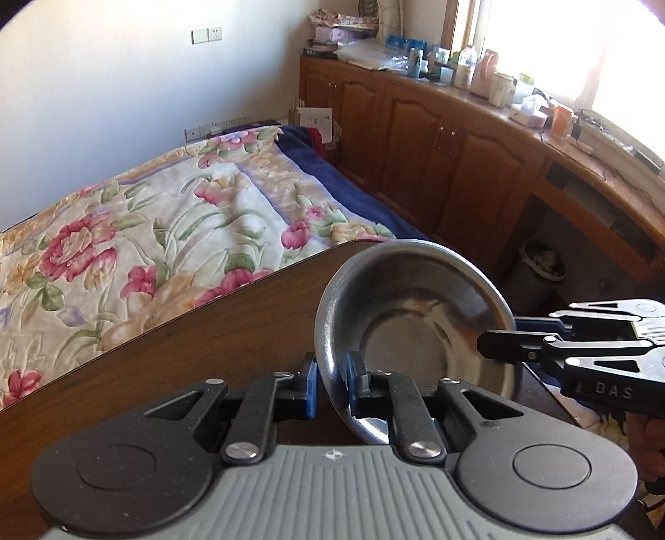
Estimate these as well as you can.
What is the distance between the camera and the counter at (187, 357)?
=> 0.182 m
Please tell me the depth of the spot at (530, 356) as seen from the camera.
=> 0.149 m
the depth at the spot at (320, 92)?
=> 1.544 m
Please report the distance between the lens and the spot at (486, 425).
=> 0.066 m
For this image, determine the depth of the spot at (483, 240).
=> 1.116 m
